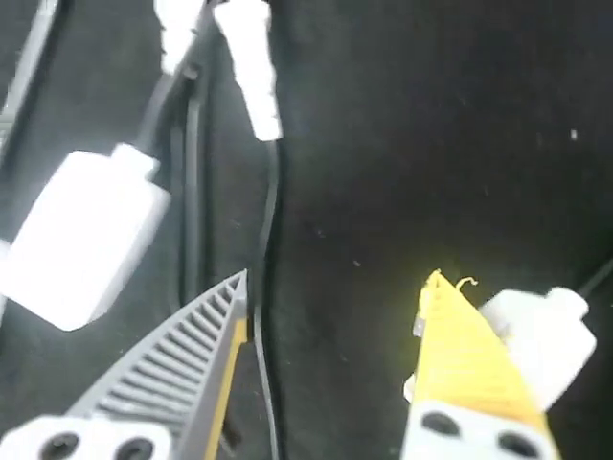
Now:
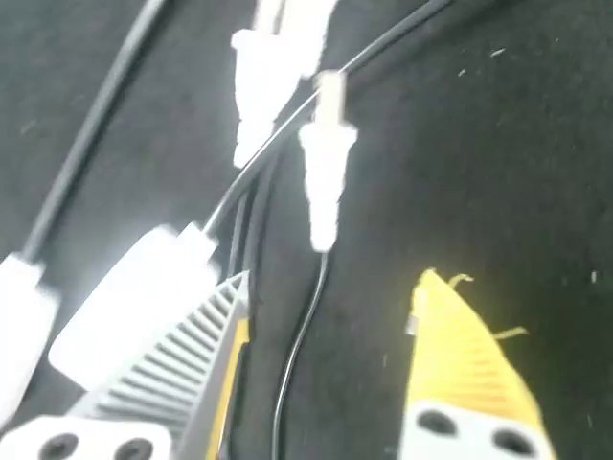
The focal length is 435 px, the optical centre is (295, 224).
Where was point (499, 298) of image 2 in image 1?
[444, 156]
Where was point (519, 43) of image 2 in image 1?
out of view
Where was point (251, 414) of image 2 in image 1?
hidden
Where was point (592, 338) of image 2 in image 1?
[559, 183]
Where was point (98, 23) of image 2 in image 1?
out of view
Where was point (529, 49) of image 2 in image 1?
out of view
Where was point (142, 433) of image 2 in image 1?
on the gripper
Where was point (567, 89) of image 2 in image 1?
out of view
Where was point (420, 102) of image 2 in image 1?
out of view
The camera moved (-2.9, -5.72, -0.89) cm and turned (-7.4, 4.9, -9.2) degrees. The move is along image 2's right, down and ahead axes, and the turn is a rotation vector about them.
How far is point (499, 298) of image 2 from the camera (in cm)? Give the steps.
Match in image 1: (444, 156)
Lens distortion: small
Without the rotation = (444, 156) rotated by (7.4, -4.9, 9.2) degrees = (420, 122)
Shift in y = 122 - 298 = -176 px
Pixels from centre = 122 - 224 = -102 px
Depth = (focal length · move down - pixels from centre · move ahead) / shift = (435 · (-5.72) - (-102) · (-0.89)) / (-176) = (-2488.2 - 90.78) / (-176) = -2578.98 / (-176) = 14.7 cm
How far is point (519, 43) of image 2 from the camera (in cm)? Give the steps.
Match in image 1: out of view, so can't triangulate
Depth ≈ 13.6 cm
